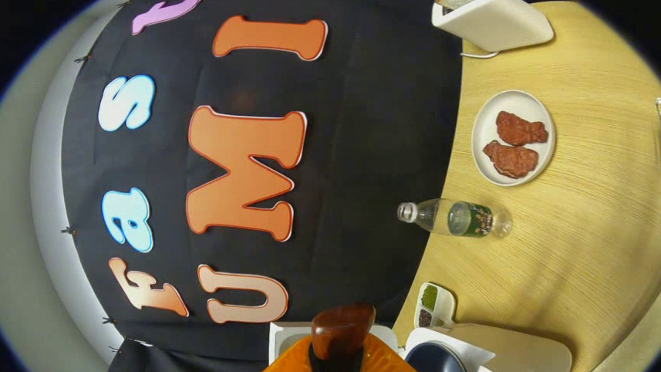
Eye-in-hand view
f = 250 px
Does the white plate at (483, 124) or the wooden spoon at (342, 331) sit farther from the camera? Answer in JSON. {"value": "white plate"}
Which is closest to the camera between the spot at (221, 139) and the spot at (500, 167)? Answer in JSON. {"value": "spot at (500, 167)"}
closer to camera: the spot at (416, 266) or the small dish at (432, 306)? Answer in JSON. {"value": "small dish at (432, 306)"}
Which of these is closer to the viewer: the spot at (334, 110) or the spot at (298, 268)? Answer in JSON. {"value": "spot at (334, 110)"}
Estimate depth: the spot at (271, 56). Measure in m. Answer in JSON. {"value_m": 0.531}
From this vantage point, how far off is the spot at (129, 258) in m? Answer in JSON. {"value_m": 0.616}
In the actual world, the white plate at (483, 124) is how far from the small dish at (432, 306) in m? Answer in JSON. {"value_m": 0.528}
